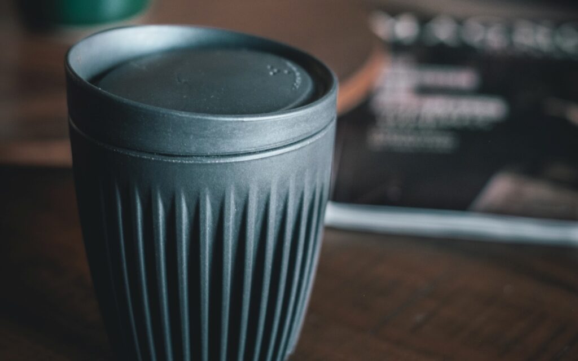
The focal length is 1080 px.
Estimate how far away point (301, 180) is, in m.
0.378
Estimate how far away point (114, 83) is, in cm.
37.8
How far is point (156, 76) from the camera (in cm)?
38.2
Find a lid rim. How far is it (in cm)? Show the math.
Pixel: (189, 124)
Endpoints: (67, 92), (335, 110)
Size in the image = √((335 − 67)² + (110 − 92)²) = 269 px
Physical size ≈ 8.9 cm
Depth = focal length × physical size ÷ size in the image = 1080 × 8.9 ÷ 269 = 35.7 cm
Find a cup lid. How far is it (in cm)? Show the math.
Pixel: (195, 90)
Endpoints: (68, 83), (336, 97)
Size in the image = √((336 − 68)² + (97 − 83)²) = 268 px
Physical size ≈ 9.3 cm
Depth = focal length × physical size ÷ size in the image = 1080 × 9.3 ÷ 268 = 37.5 cm
